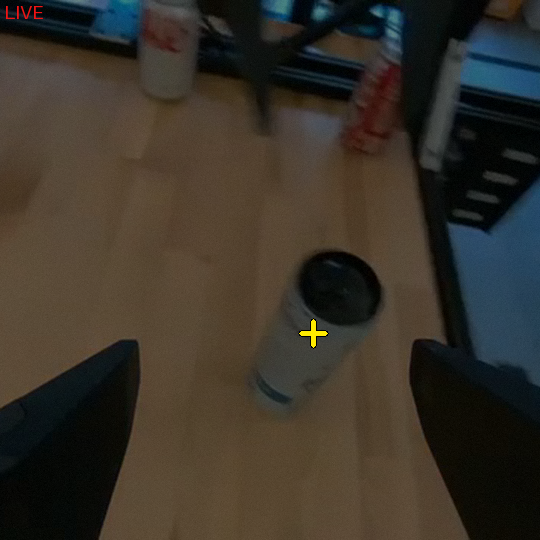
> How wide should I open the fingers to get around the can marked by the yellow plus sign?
About 2.0 inches.
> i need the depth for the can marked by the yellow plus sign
About 11.3 inches.
